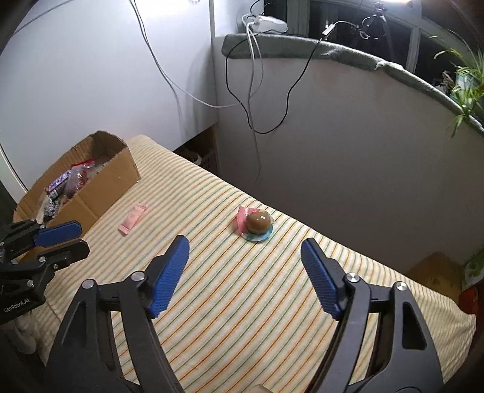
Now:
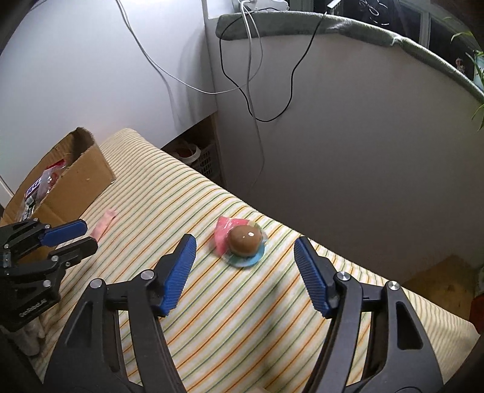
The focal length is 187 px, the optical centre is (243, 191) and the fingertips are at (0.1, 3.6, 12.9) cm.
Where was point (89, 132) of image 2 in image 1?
[115, 136]
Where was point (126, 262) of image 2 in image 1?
[160, 245]
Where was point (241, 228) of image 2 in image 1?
[255, 213]
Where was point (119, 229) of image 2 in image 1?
[152, 218]
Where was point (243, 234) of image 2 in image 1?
[257, 217]
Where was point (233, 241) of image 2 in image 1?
[250, 221]
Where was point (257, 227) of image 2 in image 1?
[266, 213]
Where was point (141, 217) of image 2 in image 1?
[171, 209]
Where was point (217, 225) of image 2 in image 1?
[238, 212]
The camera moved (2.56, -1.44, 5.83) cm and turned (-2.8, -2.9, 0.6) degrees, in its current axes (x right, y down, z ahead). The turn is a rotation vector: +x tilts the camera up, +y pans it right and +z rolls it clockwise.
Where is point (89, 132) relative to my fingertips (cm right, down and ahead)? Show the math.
Match in image 1: (115, 136)
Lens distortion: too large to triangulate
Estimated depth ≈ 18.9 cm
Right of the camera ≈ -22.2 cm
Down from the camera ≈ -8.5 cm
From the fingertips = (right, down, depth) − fingertips = (-22.2, -8.5, 18.9) − (0.1, 3.6, 12.9) = (-22.3, -12.1, 6.0) cm
Between the fingers? no
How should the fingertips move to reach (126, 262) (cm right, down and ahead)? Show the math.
Match in image 1: (160, 245)
Lens distortion: too large to triangulate
Estimated depth ≈ 13.7 cm
Right of the camera ≈ -10.7 cm
Down from the camera ≈ 6.5 cm
From the fingertips = (right, down, depth) − fingertips = (-10.7, 6.5, 13.7) − (0.1, 3.6, 12.9) = (-10.8, 2.9, 0.8) cm
Between the fingers? no
